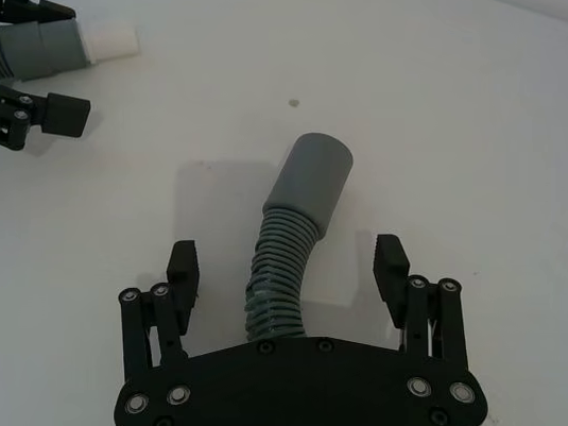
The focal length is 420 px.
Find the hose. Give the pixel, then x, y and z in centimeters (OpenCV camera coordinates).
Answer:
(274,293), at (-0.4, 2.9, 15.1)

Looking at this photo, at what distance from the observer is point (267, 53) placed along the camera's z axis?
0.253 meters

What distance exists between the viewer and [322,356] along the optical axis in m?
0.117

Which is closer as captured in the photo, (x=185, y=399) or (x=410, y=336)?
(x=185, y=399)

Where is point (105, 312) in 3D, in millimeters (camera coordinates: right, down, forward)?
(-75, 42, 172)

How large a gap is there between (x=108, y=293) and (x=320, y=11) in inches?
8.76

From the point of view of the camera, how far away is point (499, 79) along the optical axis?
0.250 meters

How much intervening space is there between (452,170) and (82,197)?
0.603 feet

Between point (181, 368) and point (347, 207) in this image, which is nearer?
point (181, 368)

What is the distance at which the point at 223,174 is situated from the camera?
0.205 metres

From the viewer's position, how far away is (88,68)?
23.0 centimetres

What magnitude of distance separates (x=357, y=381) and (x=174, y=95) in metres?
0.179

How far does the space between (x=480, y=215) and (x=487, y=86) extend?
0.090 metres

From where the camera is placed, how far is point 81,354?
0.543 feet

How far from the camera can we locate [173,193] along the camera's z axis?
198mm

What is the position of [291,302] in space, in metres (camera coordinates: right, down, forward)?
(0.003, 0.032, 0.151)

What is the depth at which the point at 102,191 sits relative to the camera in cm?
19.5

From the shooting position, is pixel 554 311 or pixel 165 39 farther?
pixel 165 39
